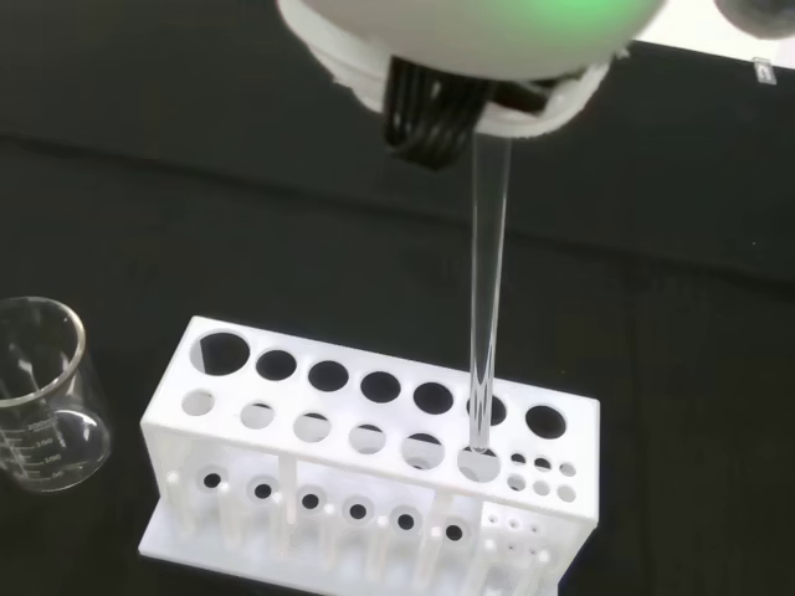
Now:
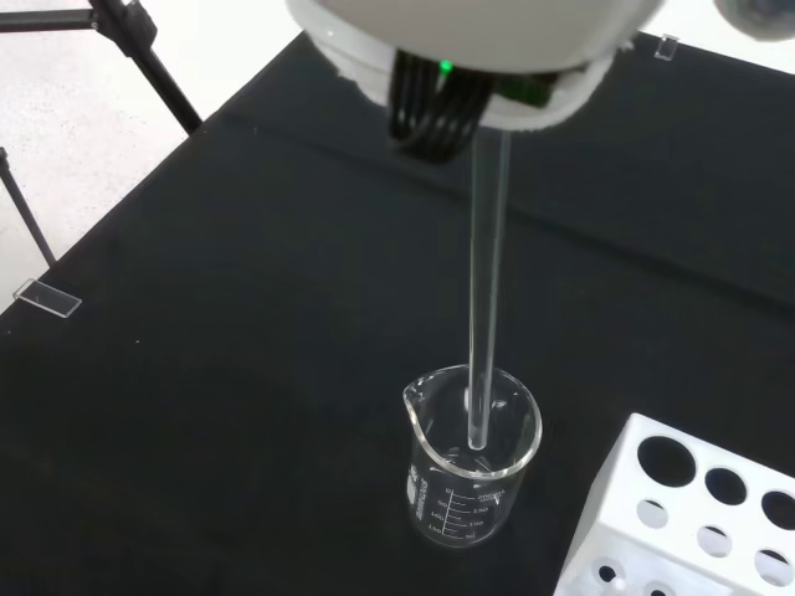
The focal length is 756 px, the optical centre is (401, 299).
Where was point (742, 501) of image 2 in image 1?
[289, 375]
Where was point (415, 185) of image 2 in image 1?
[32, 148]
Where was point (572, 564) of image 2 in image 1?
[158, 475]
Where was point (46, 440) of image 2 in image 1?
out of view
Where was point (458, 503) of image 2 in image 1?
[15, 439]
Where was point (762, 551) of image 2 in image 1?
[304, 415]
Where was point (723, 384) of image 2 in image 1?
[340, 288]
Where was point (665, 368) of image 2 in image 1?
[286, 283]
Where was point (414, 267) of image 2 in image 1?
[26, 228]
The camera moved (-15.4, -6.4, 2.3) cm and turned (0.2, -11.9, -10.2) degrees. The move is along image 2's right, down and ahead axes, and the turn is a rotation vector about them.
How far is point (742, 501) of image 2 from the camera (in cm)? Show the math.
In image 1: (289, 375)
Lens distortion: small
Without the rotation = (289, 375) rotated by (-0.2, 11.9, 10.2) degrees = (434, 370)
Disparity in x = 434 - 742 = -308 px
Pixels from centre = 434 - 401 = 33 px
Depth = (focal length * move right - pixels from centre * move ahead) / disparity = (756 * (-15.4) - 33 * 2.3) / (-308) = (-11642.4 - 75.9) / (-308) = -11718.3 / (-308) = 38.0 cm
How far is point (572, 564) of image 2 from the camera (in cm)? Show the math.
In image 1: (158, 475)
Lens distortion: small
Without the rotation = (158, 475) rotated by (-0.2, 11.9, 10.2) degrees = (296, 439)
Disparity in x = 296 - 572 = -276 px
Pixels from centre = 296 - 401 = -105 px
Depth = (focal length * move right - pixels from centre * move ahead) / disparity = (756 * (-15.4) - (-105) * 2.3) / (-276) = (-11642.4 - (-241.5)) / (-276) = -11400.9 / (-276) = 41.3 cm
